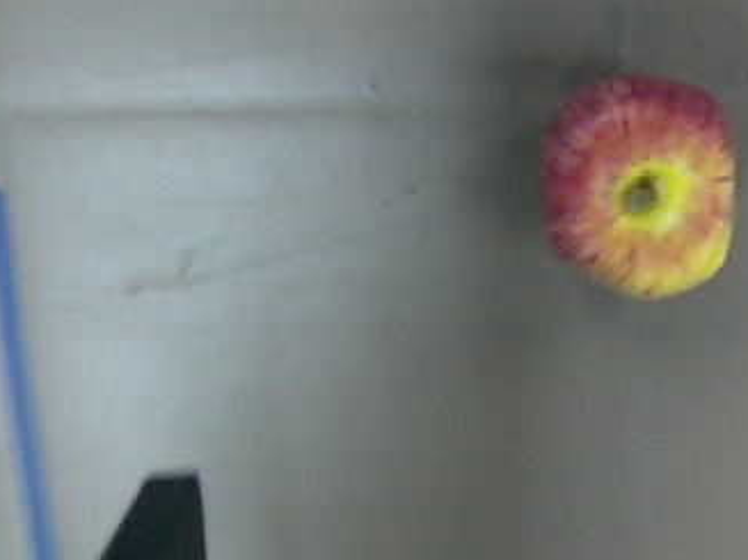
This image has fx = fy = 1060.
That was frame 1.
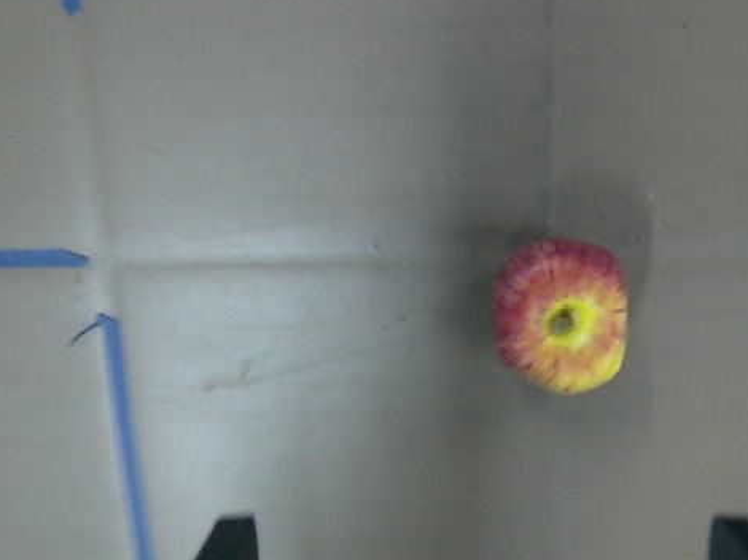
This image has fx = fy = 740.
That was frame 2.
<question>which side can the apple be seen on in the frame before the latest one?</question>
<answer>Right.</answer>
